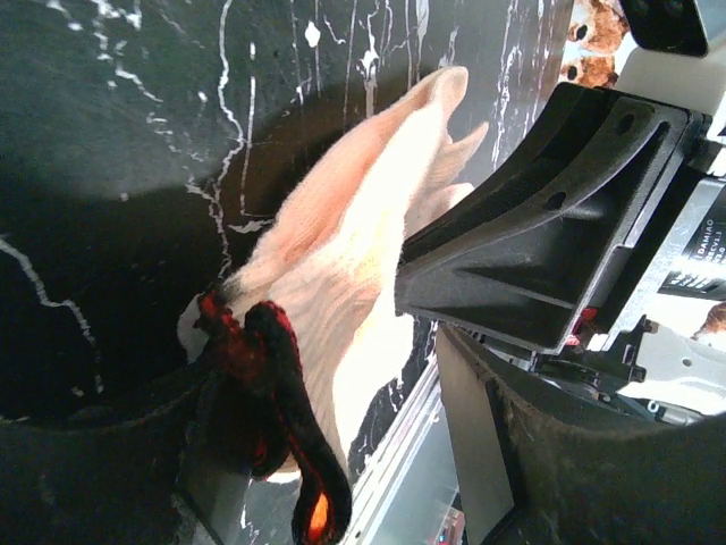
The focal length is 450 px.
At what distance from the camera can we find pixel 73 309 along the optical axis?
90 millimetres

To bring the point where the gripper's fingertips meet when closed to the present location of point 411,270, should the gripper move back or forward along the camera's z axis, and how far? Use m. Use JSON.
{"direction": "forward", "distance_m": 0.034}

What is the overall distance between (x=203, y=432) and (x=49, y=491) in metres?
0.038

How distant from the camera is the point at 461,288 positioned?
189 millimetres

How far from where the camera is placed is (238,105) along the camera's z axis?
0.372ft

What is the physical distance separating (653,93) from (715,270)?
0.075 m

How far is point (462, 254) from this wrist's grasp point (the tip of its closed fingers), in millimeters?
60

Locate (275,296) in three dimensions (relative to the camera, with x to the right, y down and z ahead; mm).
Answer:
(-21, 5, 118)

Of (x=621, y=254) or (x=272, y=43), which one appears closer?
(x=272, y=43)

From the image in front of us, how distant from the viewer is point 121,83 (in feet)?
0.283

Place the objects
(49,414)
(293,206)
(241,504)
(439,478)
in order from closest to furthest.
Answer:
(49,414), (241,504), (293,206), (439,478)

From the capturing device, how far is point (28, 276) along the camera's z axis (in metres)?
0.081

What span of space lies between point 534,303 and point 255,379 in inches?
5.24

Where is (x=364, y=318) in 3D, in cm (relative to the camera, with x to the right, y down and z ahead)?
(0.3, 1.4, 14.9)

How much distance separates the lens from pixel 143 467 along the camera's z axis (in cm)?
6.2

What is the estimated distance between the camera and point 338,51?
0.471 ft

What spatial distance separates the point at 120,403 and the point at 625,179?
168mm

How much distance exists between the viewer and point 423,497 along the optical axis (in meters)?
0.520

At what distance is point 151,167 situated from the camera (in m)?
0.097

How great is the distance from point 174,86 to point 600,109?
16.4 centimetres

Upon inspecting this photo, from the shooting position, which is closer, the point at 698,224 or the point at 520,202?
the point at 698,224

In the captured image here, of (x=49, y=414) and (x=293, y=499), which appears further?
(x=293, y=499)

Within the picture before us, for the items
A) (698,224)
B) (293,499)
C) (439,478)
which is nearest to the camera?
(698,224)

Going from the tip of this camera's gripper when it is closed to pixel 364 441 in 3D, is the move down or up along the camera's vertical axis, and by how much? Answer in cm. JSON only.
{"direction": "down", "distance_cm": 8.4}

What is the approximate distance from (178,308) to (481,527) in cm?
8.8

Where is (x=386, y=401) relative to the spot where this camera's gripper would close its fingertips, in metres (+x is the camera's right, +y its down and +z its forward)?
(0.022, 0.063, 0.142)

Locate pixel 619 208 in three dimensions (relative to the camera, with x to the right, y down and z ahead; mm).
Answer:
(95, -24, 158)
